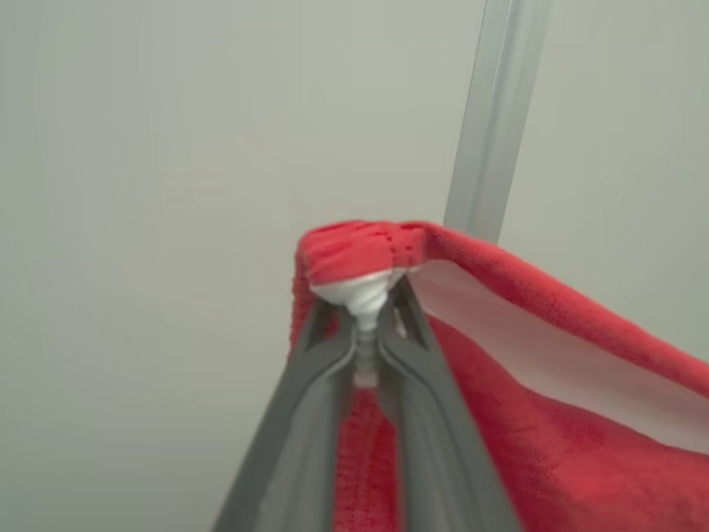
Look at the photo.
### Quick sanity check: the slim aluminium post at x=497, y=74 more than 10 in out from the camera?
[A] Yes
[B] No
A

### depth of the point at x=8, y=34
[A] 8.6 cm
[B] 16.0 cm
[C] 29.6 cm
C

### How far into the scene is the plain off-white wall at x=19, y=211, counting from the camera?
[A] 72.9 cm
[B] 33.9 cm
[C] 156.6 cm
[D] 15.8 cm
B

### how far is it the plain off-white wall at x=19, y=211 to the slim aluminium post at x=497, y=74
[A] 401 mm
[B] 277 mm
A

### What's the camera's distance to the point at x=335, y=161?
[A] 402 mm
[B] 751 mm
A

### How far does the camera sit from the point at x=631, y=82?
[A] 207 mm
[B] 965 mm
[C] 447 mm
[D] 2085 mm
C

